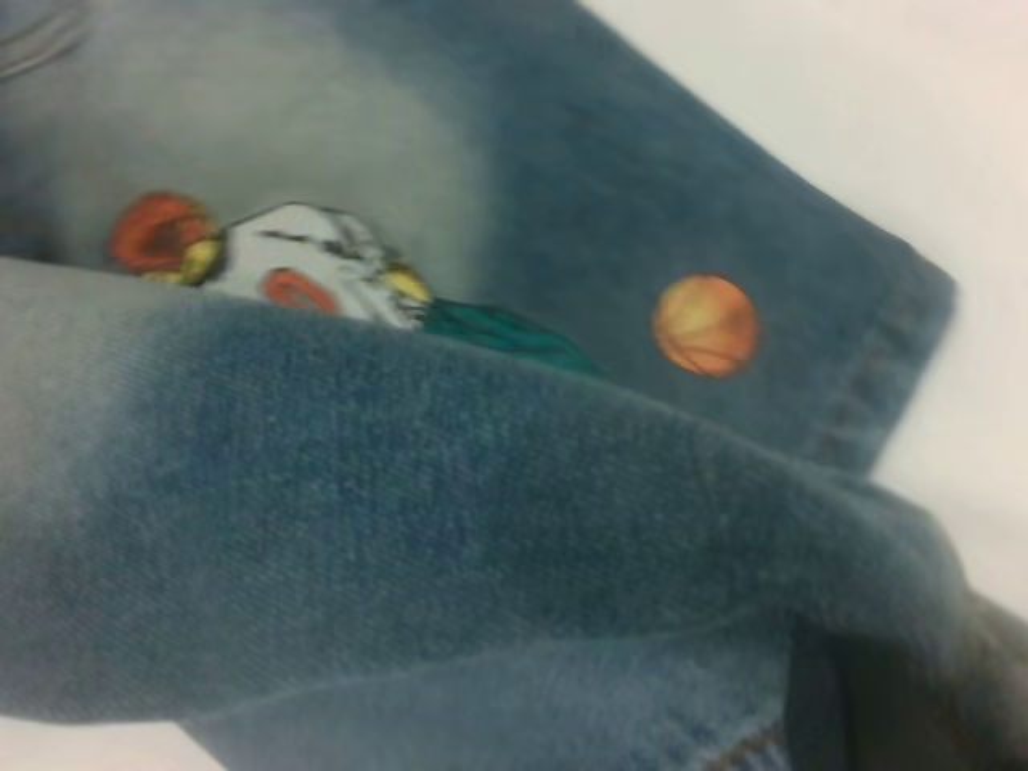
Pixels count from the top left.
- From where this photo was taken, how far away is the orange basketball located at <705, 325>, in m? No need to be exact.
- About 0.29 metres
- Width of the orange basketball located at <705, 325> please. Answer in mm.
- About 31 millimetres
